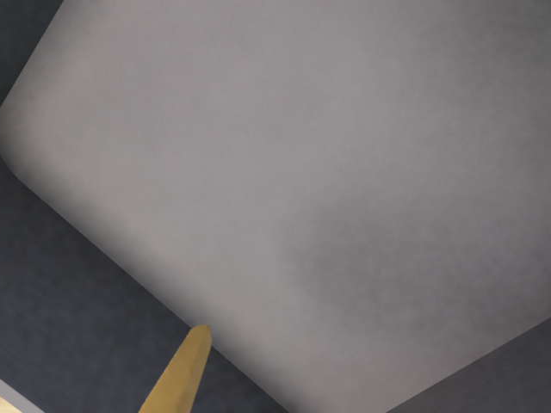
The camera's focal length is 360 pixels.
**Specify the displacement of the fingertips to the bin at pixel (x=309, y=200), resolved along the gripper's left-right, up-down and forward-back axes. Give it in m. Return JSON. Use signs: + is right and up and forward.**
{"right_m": -0.020, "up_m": 0.008, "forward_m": 0.053}

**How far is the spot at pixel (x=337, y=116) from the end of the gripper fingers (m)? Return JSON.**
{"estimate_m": 0.068}

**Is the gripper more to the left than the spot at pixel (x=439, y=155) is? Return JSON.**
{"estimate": true}

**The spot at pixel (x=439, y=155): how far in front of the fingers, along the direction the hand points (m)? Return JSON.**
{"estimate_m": 0.051}

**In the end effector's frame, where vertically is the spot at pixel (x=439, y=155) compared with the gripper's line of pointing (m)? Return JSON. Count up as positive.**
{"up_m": 0.026}

